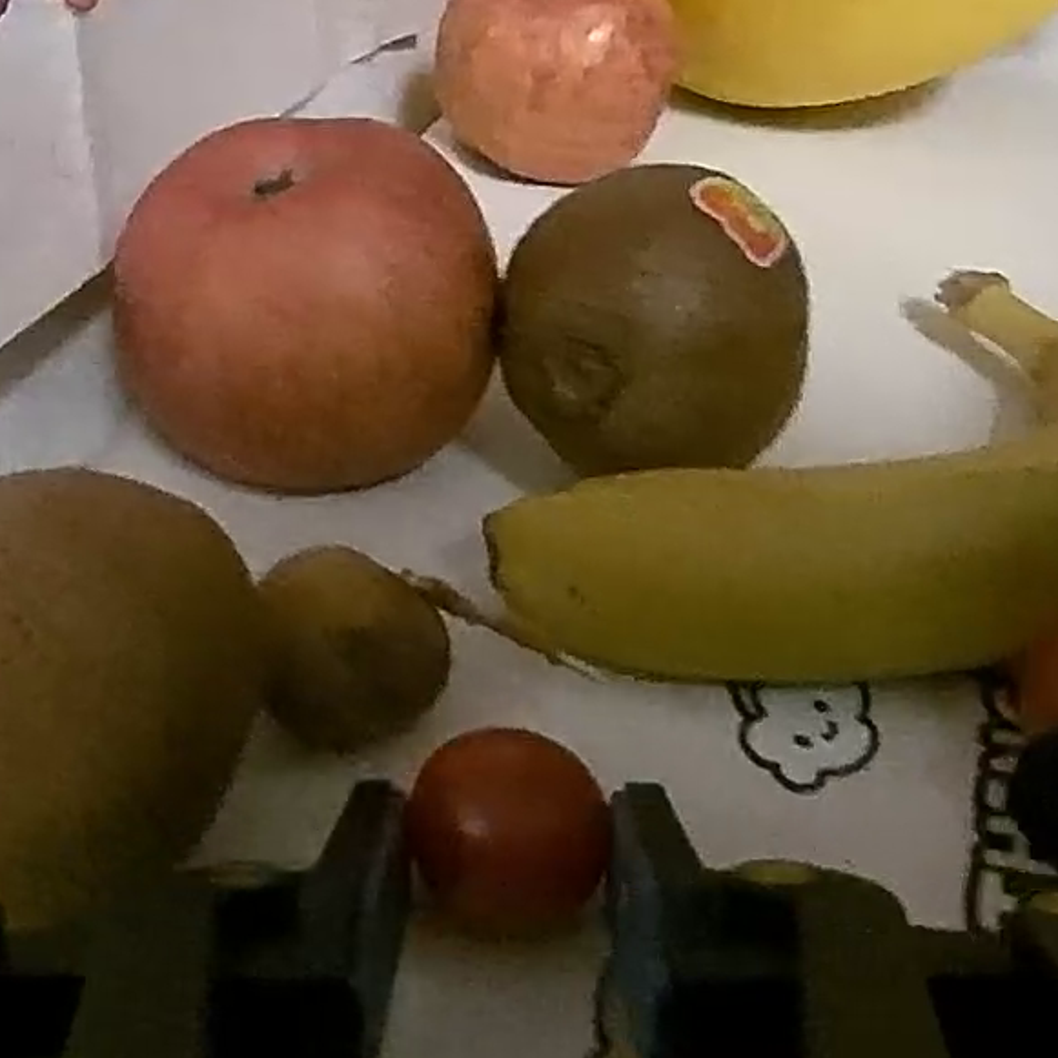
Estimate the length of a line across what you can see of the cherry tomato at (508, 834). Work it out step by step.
Real size ≈ 2.5 cm
Edges: (508, 727), (508, 944)
Size in the image = 944 - 727 = 217 px
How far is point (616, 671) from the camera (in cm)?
20.0
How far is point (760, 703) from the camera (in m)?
0.197
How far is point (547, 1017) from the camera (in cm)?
15.2
